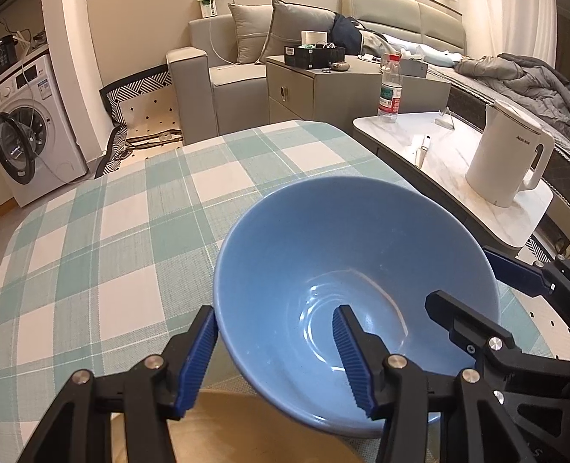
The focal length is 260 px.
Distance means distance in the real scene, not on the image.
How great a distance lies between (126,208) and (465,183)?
0.693 meters

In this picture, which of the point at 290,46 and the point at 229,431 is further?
the point at 290,46

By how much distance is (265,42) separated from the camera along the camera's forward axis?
4.221ft

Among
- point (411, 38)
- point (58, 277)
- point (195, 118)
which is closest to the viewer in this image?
point (58, 277)

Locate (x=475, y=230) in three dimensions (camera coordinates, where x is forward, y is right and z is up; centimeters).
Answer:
(44.4, 40.2, 0.7)

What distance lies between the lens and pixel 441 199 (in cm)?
51.3

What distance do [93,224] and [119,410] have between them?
1.109 ft

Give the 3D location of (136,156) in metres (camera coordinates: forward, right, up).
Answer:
(1.322, -0.868, 0.453)

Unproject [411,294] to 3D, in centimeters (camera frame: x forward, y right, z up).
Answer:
(17.7, 9.6, -4.7)

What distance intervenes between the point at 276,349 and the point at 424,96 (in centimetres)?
109.0

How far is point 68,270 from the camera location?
246 millimetres

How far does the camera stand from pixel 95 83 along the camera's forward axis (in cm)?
116.8

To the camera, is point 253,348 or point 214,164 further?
point 214,164

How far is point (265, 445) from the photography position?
0.130m

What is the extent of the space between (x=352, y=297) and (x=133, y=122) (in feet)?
6.744

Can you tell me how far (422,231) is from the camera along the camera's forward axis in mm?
174

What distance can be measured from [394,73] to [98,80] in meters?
1.788

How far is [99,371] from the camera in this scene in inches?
6.65

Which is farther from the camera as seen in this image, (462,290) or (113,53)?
(113,53)

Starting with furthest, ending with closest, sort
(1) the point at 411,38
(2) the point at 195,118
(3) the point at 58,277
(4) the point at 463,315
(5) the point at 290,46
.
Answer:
(1) the point at 411,38 > (2) the point at 195,118 > (5) the point at 290,46 > (3) the point at 58,277 > (4) the point at 463,315

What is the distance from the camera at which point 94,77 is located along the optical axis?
45.07 inches

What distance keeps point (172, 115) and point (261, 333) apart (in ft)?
6.615

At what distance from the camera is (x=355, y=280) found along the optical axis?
198 mm
